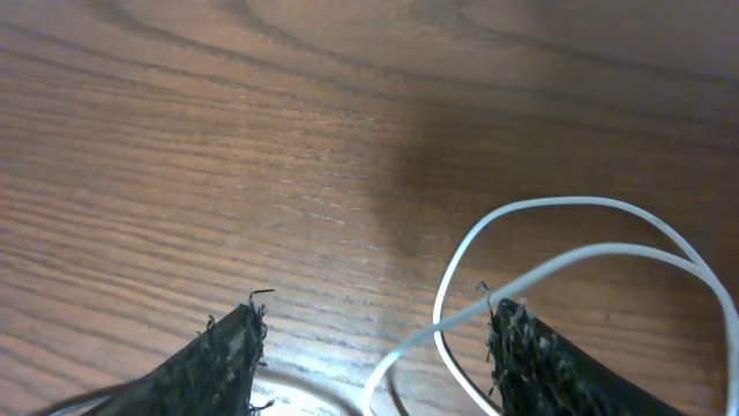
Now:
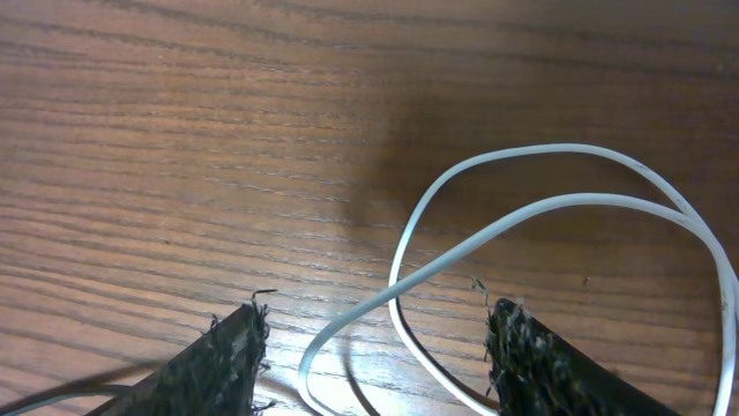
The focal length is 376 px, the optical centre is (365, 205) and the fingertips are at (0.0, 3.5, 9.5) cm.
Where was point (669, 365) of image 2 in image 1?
[679, 399]
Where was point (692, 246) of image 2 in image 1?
[701, 293]
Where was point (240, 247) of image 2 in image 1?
[301, 268]
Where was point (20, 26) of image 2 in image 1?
[122, 63]
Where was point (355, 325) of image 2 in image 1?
[401, 346]
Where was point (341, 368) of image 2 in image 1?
[385, 382]
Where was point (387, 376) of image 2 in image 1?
[427, 392]
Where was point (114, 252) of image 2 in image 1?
[186, 264]
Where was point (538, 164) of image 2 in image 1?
[568, 213]
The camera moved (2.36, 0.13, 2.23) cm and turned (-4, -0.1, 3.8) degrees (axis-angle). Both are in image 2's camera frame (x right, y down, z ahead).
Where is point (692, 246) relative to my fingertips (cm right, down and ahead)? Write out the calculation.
In image 1: (701, 293)
Lens distortion: small
With the camera's turn undone = (701, 293) rotated by (4, 0.1, -3.8) degrees = (702, 244)
Disparity in x = 702 - 692 = 10 px
Pixels from centre = 702 - 365 = 337 px
Depth = (focal length * move right - pixels from centre * move ahead) / disparity = (376 * 2.36 - 337 * 2.23) / 10 = (887.36 - 751.51) / 10 = 135.85 / 10 = 13.6 cm
Right of the camera ~ 12.0 cm
Down from the camera ~ 1.5 cm
Offset = (right, down, depth) - fingertips = (12.0, 1.5, 13.6) - (0.0, 3.5, 9.5) = (12.0, -2.0, 4.1) cm
If I closed now, would that point be between the fingertips? no
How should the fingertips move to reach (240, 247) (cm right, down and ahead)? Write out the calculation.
In image 1: (301, 268)
Lens distortion: small
With the camera's turn undone = (301, 268) rotated by (4, 0.1, -3.8) degrees = (306, 245)
Disparity in x = 306 - 240 = 66 px
Pixels from centre = 306 - 365 = -59 px
Depth = (focal length * move right - pixels from centre * move ahead) / disparity = (376 * 2.36 - (-59) * 2.23) / 66 = (887.36 - (-131.57)) / 66 = 1018.93 / 66 = 15.4 cm
Right of the camera = (x - centre x) * depth / focal length = (240 - 365) * 15.4 / 376 = -5.1 cm
Down from the camera = (y - centre y) * depth / focal length = (247 - 205) * 15.4 / 376 = 1.7 cm
Offset = (right, down, depth) - fingertips = (-5.1, 1.7, 15.4) - (0.0, 3.5, 9.5) = (-5.1, -1.8, 5.9) cm
If I closed now, would that point be between the fingertips? no
